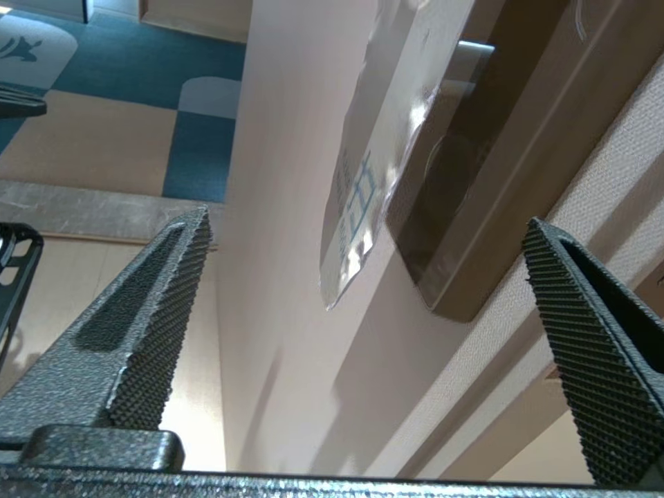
Query: Camera distance of the spot at 501,186?
A) 15.6 centimetres
B) 26.9 centimetres
Result: A
Query: Give me the difference in range between the spot at 144,101 and the spot at 340,321, the first being farther.
A) 171.8 centimetres
B) 97.3 centimetres
C) 535.5 centimetres
D) 303.3 centimetres
Result: A
Query: What distance separates the spot at 143,90 from the camera?
A) 140.7 centimetres
B) 212.3 centimetres
Result: B
Query: For the log: distance between the spot at 261,381 and the spot at 340,321?
A) 48.5 centimetres
B) 21.5 centimetres
C) 72.9 centimetres
D) 32.3 centimetres
Result: D
